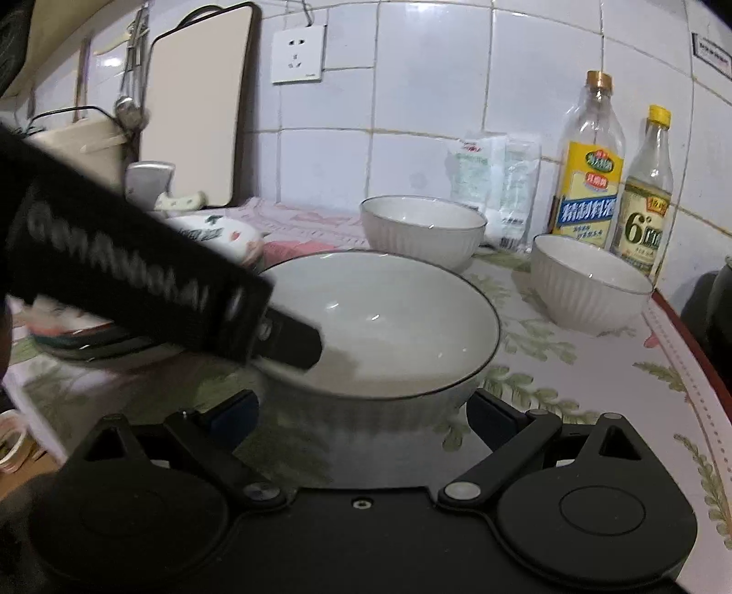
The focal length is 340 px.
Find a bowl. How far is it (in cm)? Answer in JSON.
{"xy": [430, 230], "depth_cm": 25.4}
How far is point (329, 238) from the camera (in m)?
0.39
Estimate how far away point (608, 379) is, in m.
0.20
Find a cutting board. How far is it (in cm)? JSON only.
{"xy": [199, 69], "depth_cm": 40.7}
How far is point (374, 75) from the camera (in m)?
0.37
